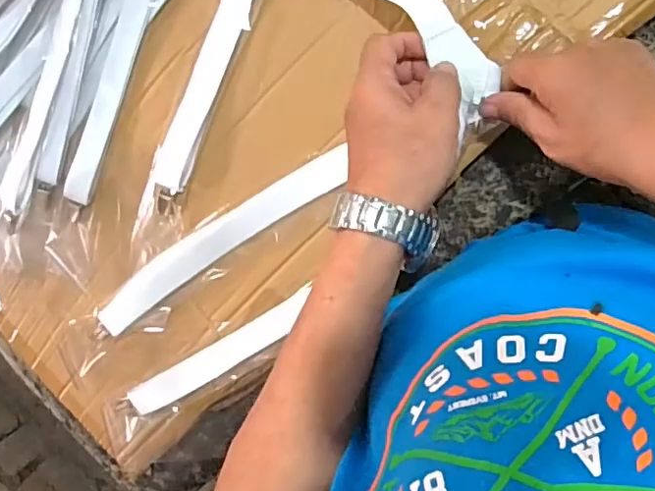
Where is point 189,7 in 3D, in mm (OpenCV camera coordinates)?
(-117, -196, 460)

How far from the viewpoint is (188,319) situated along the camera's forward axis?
52.1 cm

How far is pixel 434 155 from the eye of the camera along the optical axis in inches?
13.03

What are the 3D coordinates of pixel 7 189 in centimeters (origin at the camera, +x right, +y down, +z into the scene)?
(-29.9, -5.9, 50.3)

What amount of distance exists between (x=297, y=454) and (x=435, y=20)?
0.28 meters

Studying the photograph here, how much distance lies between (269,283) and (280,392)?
18.1 cm

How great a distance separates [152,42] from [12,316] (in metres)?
0.31

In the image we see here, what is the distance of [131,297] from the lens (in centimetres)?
52.0

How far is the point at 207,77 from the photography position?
465mm

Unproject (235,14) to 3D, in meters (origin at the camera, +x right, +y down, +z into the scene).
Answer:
(-0.077, -0.183, 0.451)

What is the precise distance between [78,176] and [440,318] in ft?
1.13

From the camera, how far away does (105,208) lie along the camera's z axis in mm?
520

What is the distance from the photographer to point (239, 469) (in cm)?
32.3

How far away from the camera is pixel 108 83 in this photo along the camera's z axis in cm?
48.3

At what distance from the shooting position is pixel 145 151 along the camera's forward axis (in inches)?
19.63

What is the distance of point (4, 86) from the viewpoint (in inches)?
18.56
